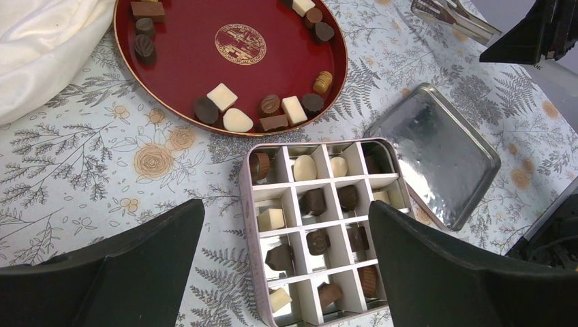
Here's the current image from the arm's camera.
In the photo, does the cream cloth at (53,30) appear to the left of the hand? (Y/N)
Y

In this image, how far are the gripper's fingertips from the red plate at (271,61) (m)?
0.305 meters

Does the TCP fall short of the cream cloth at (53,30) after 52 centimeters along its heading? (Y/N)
N

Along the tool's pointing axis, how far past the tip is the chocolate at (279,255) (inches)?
1.6 inches

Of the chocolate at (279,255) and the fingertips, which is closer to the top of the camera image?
the fingertips

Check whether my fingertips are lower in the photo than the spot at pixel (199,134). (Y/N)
Y

